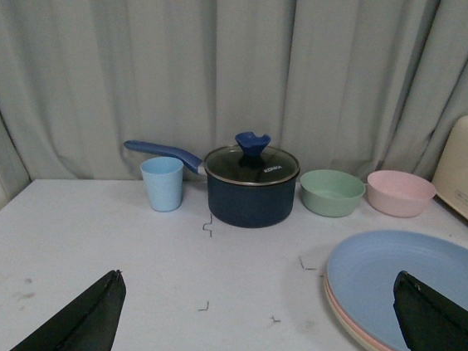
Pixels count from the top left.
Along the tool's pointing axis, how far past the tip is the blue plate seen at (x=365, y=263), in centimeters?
Roughly 30 centimetres
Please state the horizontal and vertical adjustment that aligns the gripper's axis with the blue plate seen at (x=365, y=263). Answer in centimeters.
Right: 20 centimetres, down: 25 centimetres
